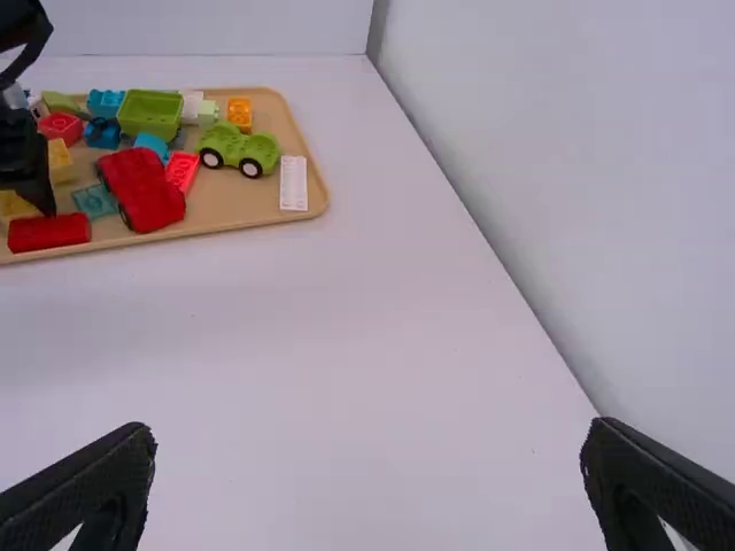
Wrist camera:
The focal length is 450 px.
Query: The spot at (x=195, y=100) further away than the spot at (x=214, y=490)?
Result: Yes.
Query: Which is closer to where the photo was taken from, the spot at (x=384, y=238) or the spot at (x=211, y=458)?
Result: The spot at (x=211, y=458) sits closer.
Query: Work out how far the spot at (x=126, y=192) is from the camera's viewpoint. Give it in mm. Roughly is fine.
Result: The spot at (x=126, y=192) sits about 455 millimeters away.
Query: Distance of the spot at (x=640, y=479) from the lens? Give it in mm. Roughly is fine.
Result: 76 millimeters, roughly.
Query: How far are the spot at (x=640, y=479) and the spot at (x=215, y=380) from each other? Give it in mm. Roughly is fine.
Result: About 362 millimeters apart.
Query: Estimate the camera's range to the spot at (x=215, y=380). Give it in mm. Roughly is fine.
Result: Estimated at 387 millimeters.
